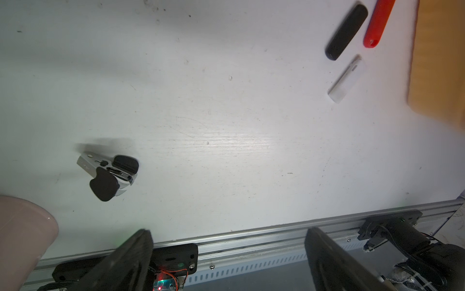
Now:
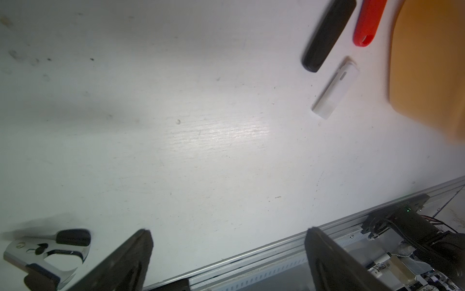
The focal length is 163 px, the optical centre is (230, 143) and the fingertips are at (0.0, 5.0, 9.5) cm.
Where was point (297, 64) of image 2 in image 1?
[321, 53]
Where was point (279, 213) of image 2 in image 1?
[288, 192]
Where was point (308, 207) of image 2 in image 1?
[313, 193]
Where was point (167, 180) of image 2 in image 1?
[209, 129]
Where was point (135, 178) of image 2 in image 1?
[187, 120]
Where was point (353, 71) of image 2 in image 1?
[362, 66]
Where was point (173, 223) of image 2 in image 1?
[201, 175]
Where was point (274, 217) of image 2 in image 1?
[283, 195]
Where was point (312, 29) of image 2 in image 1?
[335, 28]
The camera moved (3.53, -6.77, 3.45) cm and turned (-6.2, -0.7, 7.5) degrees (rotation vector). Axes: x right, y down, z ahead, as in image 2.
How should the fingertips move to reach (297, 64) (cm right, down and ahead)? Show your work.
Same point in image 1: (321, 53)
Lens distortion: small
With the camera's turn undone = (321, 53) rotated by (6.2, 0.7, -7.5) degrees = (316, 15)
Shift in y = 15 - 64 = -49 px
Pixels from centre = 15 - 143 = -128 px
Depth = (focal length · move down - pixels from centre · move ahead) / shift = (163 · (-6.77) - (-128) · 3.45) / (-49) = (-1103.51 - (-441.6)) / (-49) = -661.91 / (-49) = 13.5 cm
Right of the camera ≈ 5.5 cm
Down from the camera ≈ -6.1 cm
From the fingertips = (right, down, depth) - fingertips = (5.5, -6.1, 13.5) - (0.0, 5.0, 9.5) = (5.5, -11.1, 4.0) cm
Would closing now pinch that exact spot? no
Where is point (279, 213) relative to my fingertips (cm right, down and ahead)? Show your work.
Same point in image 1: (288, 192)
Lens distortion: small
With the camera's turn undone = (288, 192) rotated by (6.2, 0.7, -7.5) degrees = (294, 166)
Shift in y = 166 - 213 = -47 px
Pixels from centre = 166 - 143 = 23 px
Depth = (focal length · move down - pixels from centre · move ahead) / shift = (163 · (-6.77) - 23 · 3.45) / (-47) = (-1103.51 - 79.35) / (-47) = -1182.86 / (-47) = 25.2 cm
Right of the camera ≈ 7.5 cm
Down from the camera ≈ 10.1 cm
From the fingertips = (right, down, depth) - fingertips = (7.5, 10.1, 25.2) - (0.0, 5.0, 9.5) = (7.5, 5.1, 15.7) cm
Would closing now pinch that exact spot? no
